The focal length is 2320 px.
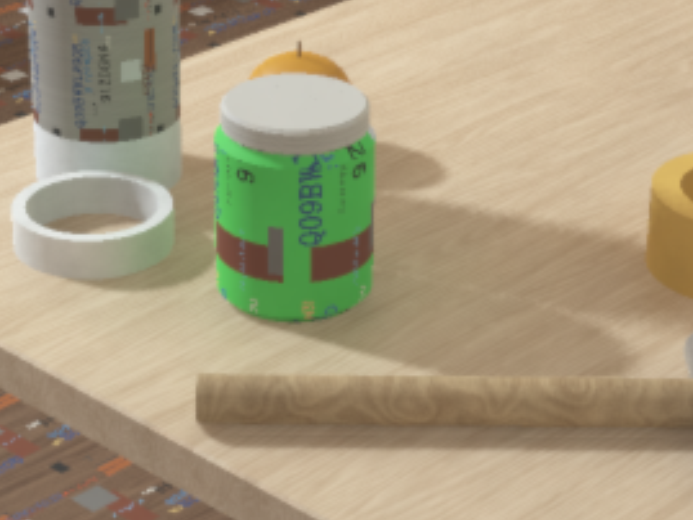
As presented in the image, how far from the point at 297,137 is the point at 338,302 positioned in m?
0.101

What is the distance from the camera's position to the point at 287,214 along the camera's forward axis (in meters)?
1.218

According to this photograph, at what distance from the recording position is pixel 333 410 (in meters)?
1.145

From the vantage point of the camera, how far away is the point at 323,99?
4.059ft

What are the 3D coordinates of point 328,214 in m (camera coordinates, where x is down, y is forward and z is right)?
(-0.024, 1.222, -0.009)

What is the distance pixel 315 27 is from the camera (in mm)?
1639

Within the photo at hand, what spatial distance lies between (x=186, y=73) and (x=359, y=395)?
0.472 meters

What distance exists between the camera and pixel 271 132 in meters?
1.202

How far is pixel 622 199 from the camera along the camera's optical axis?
1.396 metres

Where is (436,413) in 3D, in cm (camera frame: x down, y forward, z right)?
(7.6, 114.5, 4.4)

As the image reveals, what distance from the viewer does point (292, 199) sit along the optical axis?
121.4cm

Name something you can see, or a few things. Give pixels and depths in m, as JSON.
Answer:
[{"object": "hammer", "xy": [513, 402], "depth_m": 1.144}]

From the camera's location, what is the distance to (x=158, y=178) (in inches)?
54.64
